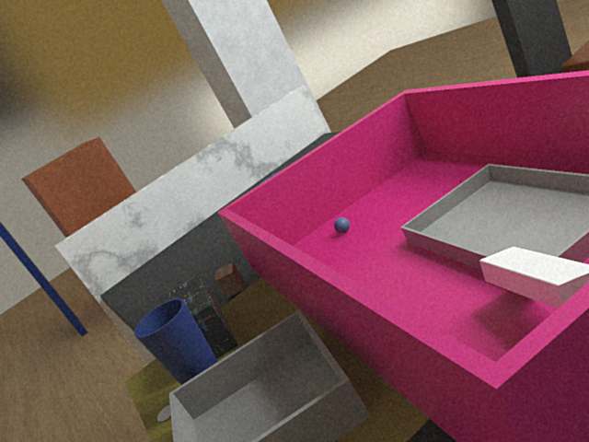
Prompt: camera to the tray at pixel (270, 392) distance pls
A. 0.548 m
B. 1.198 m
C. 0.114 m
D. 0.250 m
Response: A

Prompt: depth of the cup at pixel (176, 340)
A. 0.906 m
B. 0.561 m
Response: B

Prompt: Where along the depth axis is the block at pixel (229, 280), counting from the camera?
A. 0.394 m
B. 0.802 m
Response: B

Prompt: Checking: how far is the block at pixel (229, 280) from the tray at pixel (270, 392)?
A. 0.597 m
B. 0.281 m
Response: B

